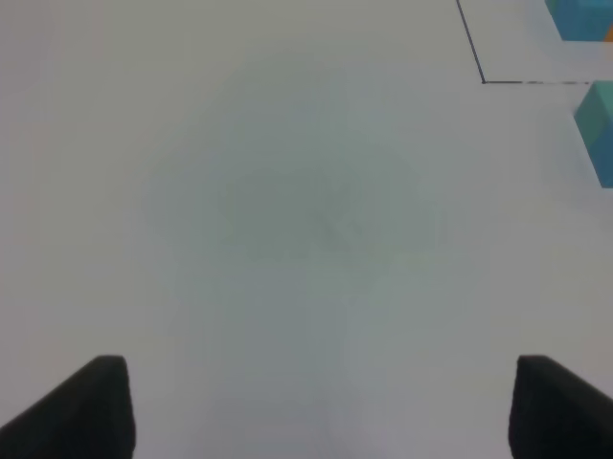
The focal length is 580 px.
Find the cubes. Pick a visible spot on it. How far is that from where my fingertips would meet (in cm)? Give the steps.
Where the fingertips would meet: at (327, 374), depth ≈ 12.4 cm
Cubes: at (599, 129), depth ≈ 47.6 cm
Ahead = object depth − fingertip depth = 47.6 − 12.4 = 35.2 cm
Right of the fingertips ≈ 23.0 cm
Down from the fingertips ≈ -11.4 cm
Distance = √(ahead² + right² + down²) = √(35.2² + 23.0² + (-11.4)²) = 43.6 cm
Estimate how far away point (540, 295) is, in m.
0.402
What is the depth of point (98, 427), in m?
0.104
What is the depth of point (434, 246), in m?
0.419
